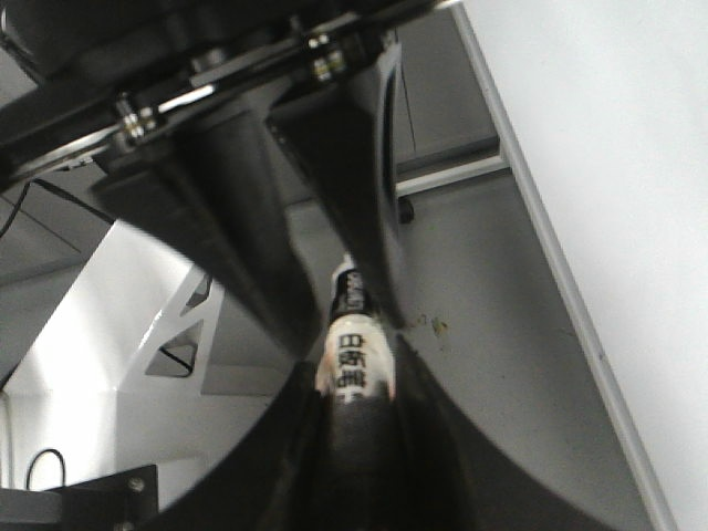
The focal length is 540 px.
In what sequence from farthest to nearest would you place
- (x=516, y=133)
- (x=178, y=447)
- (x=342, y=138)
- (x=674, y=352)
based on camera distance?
(x=178, y=447), (x=516, y=133), (x=674, y=352), (x=342, y=138)

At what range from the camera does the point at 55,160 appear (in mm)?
141

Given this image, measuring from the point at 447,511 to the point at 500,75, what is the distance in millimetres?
541

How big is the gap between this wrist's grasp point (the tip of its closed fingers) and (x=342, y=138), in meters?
0.059

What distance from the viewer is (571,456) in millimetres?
1057

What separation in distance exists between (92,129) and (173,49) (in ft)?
0.127

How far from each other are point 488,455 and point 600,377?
0.383 meters

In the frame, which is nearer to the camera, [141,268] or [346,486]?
[346,486]

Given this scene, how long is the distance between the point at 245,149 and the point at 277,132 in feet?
0.041

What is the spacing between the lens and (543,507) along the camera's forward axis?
64 millimetres

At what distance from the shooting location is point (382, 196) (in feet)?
0.446

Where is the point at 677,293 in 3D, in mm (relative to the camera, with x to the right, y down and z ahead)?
(215, 27, 361)

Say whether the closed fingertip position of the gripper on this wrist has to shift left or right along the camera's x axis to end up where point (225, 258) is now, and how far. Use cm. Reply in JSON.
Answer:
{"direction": "left", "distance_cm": 3.4}

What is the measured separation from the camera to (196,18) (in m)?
0.101

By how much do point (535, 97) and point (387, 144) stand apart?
40.1cm

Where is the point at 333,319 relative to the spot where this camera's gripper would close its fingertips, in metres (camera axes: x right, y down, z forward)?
(-0.007, -0.015, 0.024)

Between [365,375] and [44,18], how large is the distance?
0.295ft

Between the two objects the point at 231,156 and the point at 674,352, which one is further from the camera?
the point at 674,352

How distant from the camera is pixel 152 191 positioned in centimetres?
12.3

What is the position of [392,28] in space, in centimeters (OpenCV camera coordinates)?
(1.0, -5.3, 13.0)

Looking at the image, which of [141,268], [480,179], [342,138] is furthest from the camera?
[480,179]

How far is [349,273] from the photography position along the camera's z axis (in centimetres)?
16.6

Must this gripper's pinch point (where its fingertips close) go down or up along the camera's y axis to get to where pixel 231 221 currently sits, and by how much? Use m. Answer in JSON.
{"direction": "up", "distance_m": 0.039}

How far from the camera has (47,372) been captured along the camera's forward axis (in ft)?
1.703

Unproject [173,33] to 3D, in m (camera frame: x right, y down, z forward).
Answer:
(-0.033, -0.041, 0.102)

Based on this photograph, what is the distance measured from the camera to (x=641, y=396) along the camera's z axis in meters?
0.386

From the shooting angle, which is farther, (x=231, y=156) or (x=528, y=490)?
(x=231, y=156)
